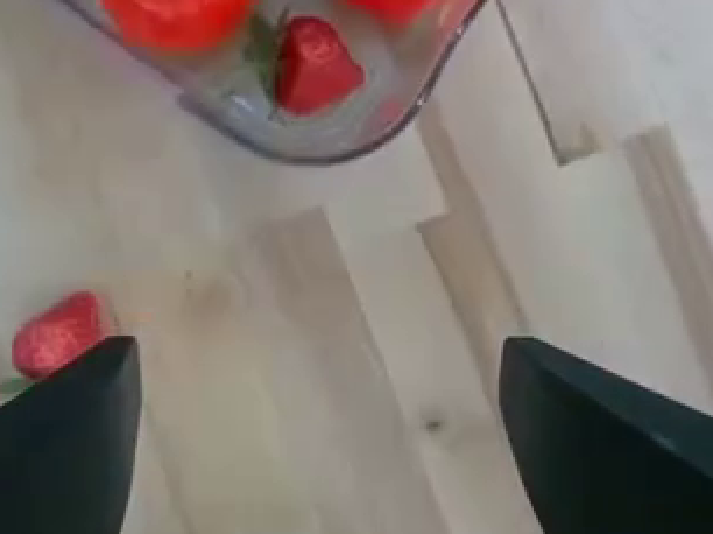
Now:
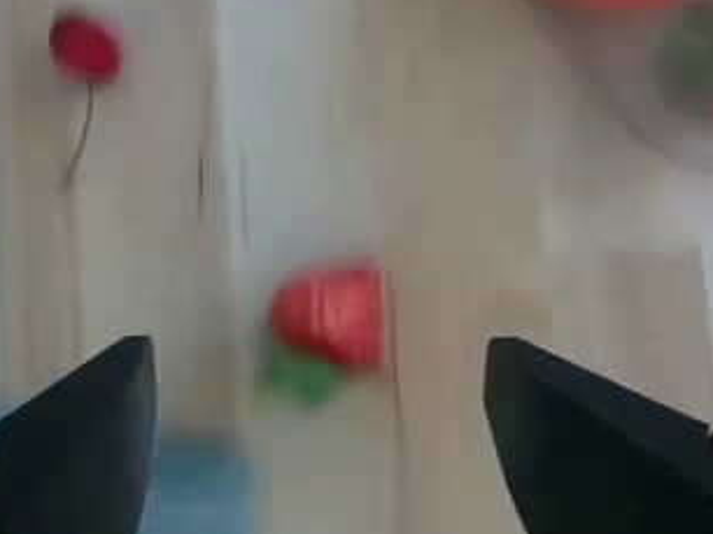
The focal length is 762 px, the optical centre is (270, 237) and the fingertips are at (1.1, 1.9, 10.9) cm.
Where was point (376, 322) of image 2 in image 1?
[89, 338]
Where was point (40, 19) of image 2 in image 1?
out of view
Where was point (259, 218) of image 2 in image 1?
out of view
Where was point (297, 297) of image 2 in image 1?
[23, 342]
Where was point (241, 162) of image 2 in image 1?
out of view
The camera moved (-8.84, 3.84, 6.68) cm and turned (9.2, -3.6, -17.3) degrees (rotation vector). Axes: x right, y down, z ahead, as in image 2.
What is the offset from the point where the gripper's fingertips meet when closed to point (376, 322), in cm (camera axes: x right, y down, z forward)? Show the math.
Match in image 1: (89, 338)
Lens distortion: small
Without the rotation = (89, 338) rotated by (-9.2, 3.6, 17.3) degrees = (93, 409)
Parallax in x = 93 - 376 = -283 px
Pixels from centre = 93 - 270 = -177 px
Depth = (focal length * move right - pixels from centre * move ahead) / parallax = (762 * (-8.84) - (-177) * 6.68) / (-283) = (-6736.08 - (-1182.36)) / (-283) = -5553.72 / (-283) = 19.6 cm
Right of the camera = (x - centre x) * depth / focal length = (376 - 270) * 19.6 / 762 = 2.7 cm
Down from the camera = (y - centre y) * depth / focal length = (322 - 237) * 19.6 / 762 = 2.2 cm
From the fingertips = (right, down, depth) - fingertips = (2.7, 2.2, 19.6) - (1.1, 1.9, 10.9) = (1.6, 0.3, 8.7) cm
If I closed now, would that point be between the fingertips? no
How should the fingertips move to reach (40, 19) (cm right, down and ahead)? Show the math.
Match in image 1: out of view, so can't triangulate
Depth by eye: about 23.0 cm
Right of the camera = (x - centre x) * depth / focal length = (40 - 270) * 23.0 / 762 = -6.9 cm
Down from the camera = (y - centre y) * depth / focal length = (19 - 237) * 23.0 / 762 = -6.6 cm
From the fingertips = (right, down, depth) - fingertips = (-6.9, -6.6, 23.0) - (1.1, 1.9, 10.9) = (-8.0, -8.5, 12.1) cm
If I closed now, would that point be between the fingertips? no
